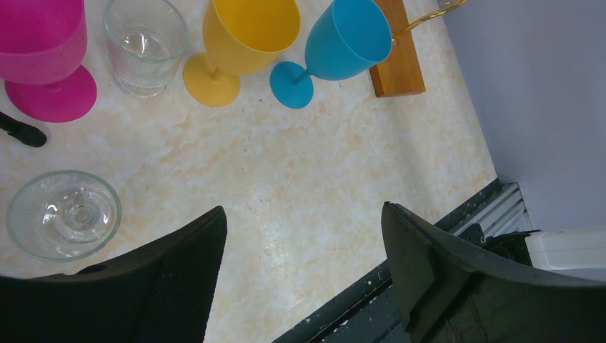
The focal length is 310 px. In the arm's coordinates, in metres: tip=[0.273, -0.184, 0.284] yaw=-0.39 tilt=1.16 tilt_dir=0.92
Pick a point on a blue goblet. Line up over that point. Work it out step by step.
Blue goblet: at (336, 50)
Going straight down, the gripper lands at: (198, 229)
Offset right in the image ≈ 0.097 m
Offset up in the image ≈ 0.185 m
Image right, in the arm's axes = (cos(yaw), sin(yaw)) = (cos(-0.39), sin(-0.39)) = (0.925, -0.380)
Image up, in the arm's axes = (-sin(yaw), cos(yaw)) = (0.380, 0.925)
Move = offset right × image right + offset up × image up = 0.097 × (0.925, -0.380) + 0.185 × (0.380, 0.925) = (0.160, 0.134) m
Target = tip + move = (0.273, -0.184) + (0.160, 0.134) = (0.433, -0.050) m
Distance to move = √(0.160² + 0.134²) = 0.209 m
Lined up already (within 0.02 m)? 0.209 ≥ 0.02, so no
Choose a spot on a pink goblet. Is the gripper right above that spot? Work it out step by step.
Pink goblet: at (43, 64)
Going straight down, the gripper lands at: (198, 229)
Offset right in the image ≈ -0.136 m
Offset up in the image ≈ 0.100 m
Image right, in the arm's axes = (cos(yaw), sin(yaw)) = (cos(-0.39), sin(-0.39)) = (0.925, -0.380)
Image up, in the arm's axes = (-sin(yaw), cos(yaw)) = (0.380, 0.925)
Move = offset right × image right + offset up × image up = -0.136 × (0.925, -0.380) + 0.100 × (0.380, 0.925) = (-0.088, 0.144) m
Target = tip + move = (0.273, -0.184) + (-0.088, 0.144) = (0.185, -0.040) m
Distance to move = √((-0.088)² + 0.144²) = 0.169 m
Lined up (within 0.02 m)? 0.169 ≥ 0.02, so no
